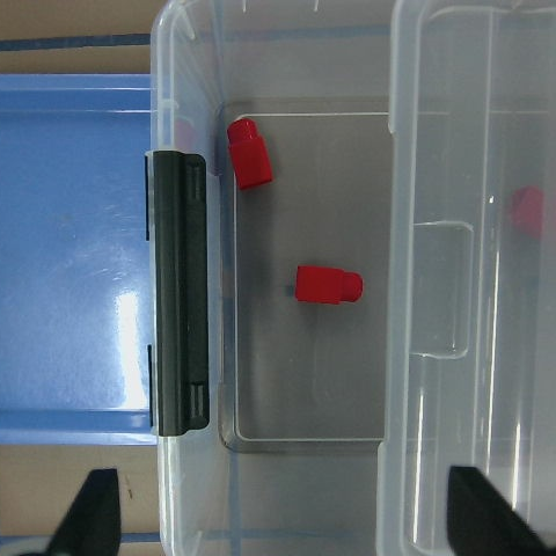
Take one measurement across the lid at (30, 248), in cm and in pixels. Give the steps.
Real size ≈ 33.5 cm
Opposite edges: (28, 76), (34, 442)
Size in the image = sqrt((34 - 28)^2 + (442 - 76)^2) = 366 px
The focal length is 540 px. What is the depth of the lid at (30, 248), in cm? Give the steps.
Depth = focal length * real size / size in the image = 540 * 33.5 / 366 = 49.4 cm
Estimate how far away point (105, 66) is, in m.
0.499
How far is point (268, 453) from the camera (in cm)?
51.1
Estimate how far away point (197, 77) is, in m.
0.404
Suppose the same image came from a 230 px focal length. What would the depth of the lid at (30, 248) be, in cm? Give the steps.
Depth = focal length * real size / size in the image = 230 * 33.5 / 366 = 21.1 cm
